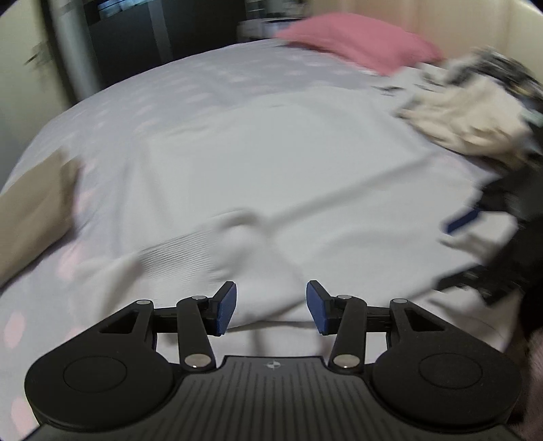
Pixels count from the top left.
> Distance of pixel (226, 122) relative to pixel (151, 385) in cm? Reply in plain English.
The real-world distance between pixel (151, 385) and pixel (226, 122) is approximately 47.6 cm.
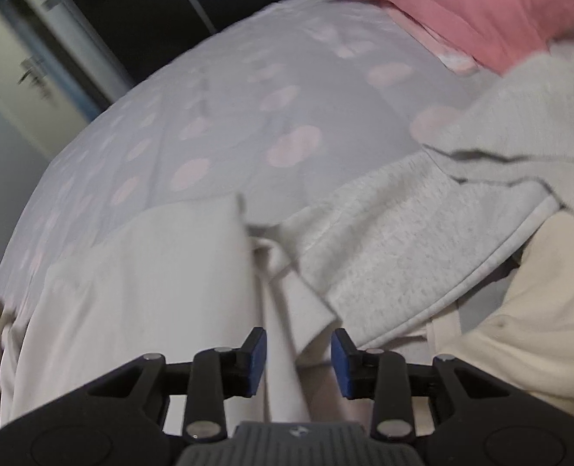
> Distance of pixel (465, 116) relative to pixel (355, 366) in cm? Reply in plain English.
The real-world distance between pixel (355, 366) and pixel (465, 116) is approximately 29.1 cm.
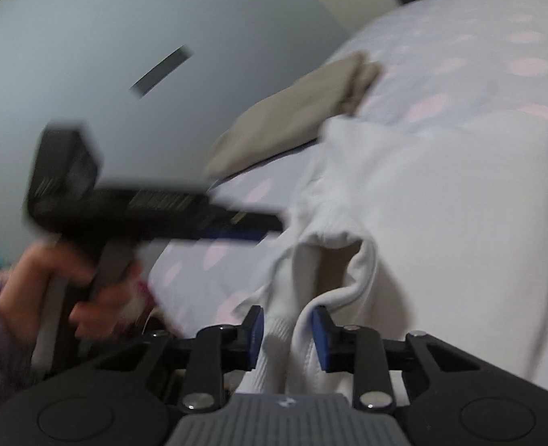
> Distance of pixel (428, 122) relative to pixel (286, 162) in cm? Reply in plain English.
The real-world distance between pixel (286, 162) and pixel (428, 122) is approximately 28.4 cm.
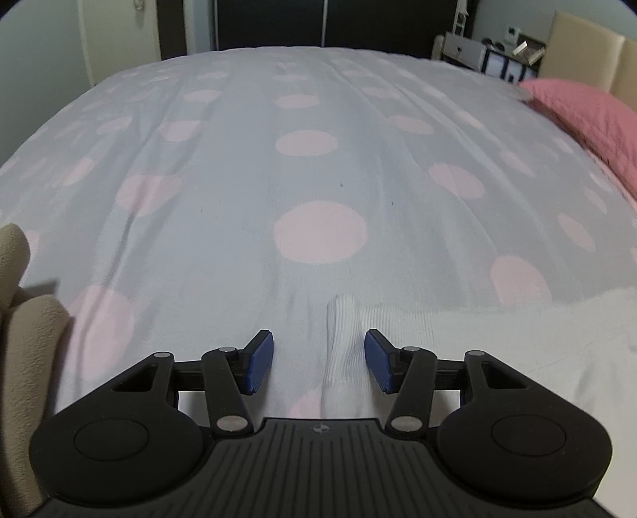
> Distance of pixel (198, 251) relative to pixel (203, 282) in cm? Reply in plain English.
The real-world distance between pixel (203, 282) and pixel (198, 251) is approximately 3.1 cm.
